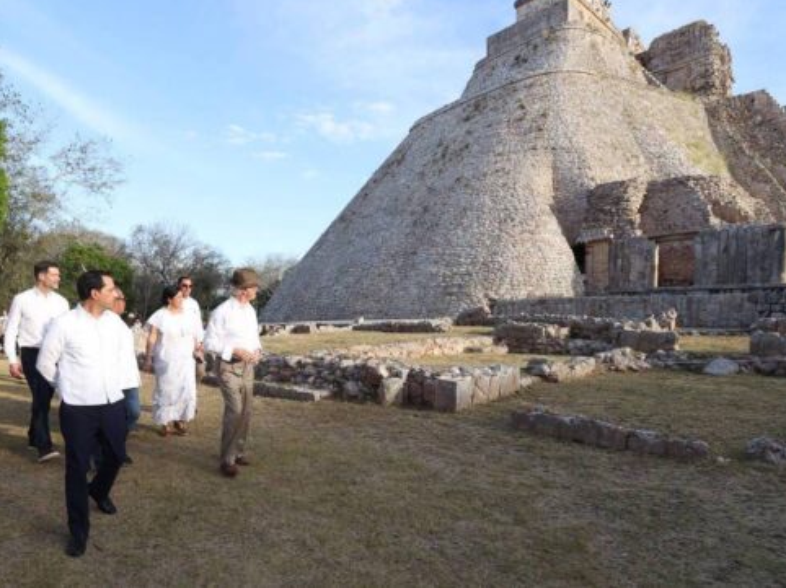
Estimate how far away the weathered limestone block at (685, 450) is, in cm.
488.7
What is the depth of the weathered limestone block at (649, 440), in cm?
509.4
